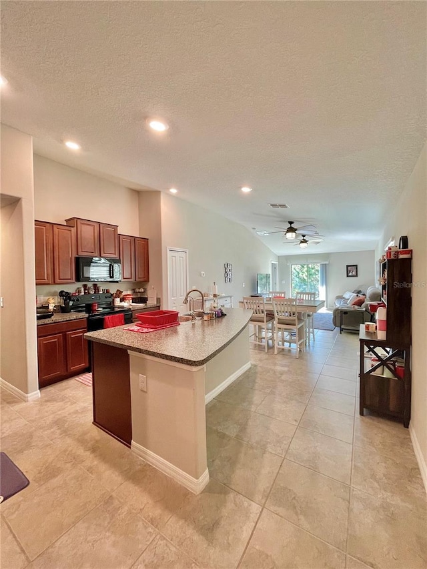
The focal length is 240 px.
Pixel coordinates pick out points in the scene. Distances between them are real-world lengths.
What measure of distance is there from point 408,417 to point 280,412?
115 cm

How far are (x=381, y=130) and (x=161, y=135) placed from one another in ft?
6.64

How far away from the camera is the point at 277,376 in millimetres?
3385

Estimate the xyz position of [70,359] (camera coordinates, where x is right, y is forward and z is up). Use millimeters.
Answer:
(-2009, 3363, -1058)

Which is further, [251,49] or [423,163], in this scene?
[423,163]

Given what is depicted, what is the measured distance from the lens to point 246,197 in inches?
176

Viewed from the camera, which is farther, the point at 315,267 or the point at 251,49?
the point at 315,267

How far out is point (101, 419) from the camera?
7.39ft

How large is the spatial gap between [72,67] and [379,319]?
3.35 metres

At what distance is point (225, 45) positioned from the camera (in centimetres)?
141

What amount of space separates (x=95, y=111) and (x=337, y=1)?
1931 mm

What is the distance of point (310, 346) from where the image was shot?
486 cm

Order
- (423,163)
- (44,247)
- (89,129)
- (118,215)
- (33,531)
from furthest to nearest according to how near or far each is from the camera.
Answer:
(118,215), (44,247), (89,129), (423,163), (33,531)

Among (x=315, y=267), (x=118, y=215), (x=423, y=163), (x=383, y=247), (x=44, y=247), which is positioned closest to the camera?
(x=423, y=163)

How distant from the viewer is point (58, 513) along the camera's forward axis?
1.45m

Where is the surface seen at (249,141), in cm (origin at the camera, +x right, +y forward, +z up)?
(37, 245, 147)

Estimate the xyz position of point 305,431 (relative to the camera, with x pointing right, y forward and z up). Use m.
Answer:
(0.85, 2.20, -1.35)

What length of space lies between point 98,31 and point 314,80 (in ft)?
4.47

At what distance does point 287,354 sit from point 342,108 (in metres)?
3.64

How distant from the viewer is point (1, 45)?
1.51 m

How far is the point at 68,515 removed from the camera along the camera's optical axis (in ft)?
4.72

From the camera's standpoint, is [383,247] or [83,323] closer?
[83,323]

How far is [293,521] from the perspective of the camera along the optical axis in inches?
54.4
